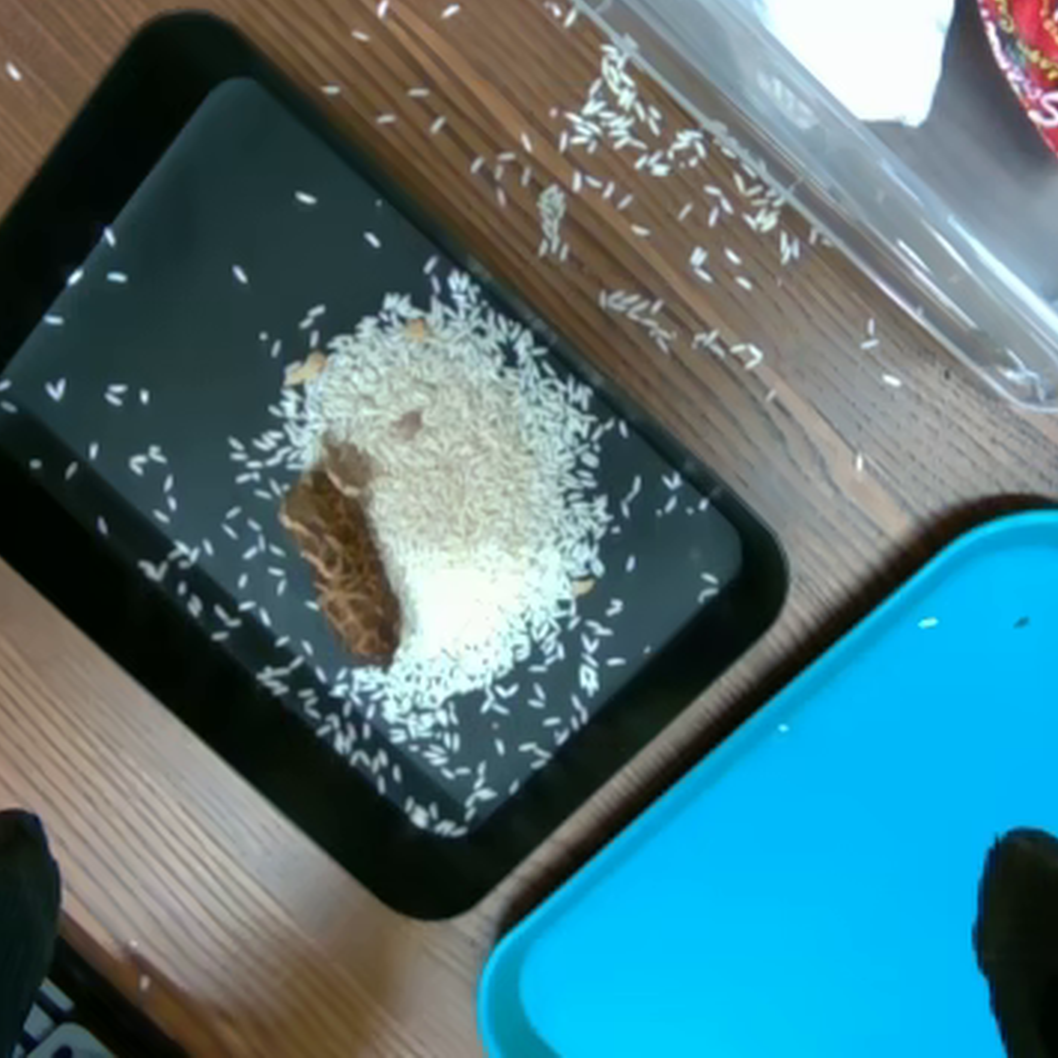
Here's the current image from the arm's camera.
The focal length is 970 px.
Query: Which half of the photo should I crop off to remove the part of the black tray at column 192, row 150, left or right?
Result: left
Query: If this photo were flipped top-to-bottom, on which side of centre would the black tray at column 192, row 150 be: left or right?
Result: left
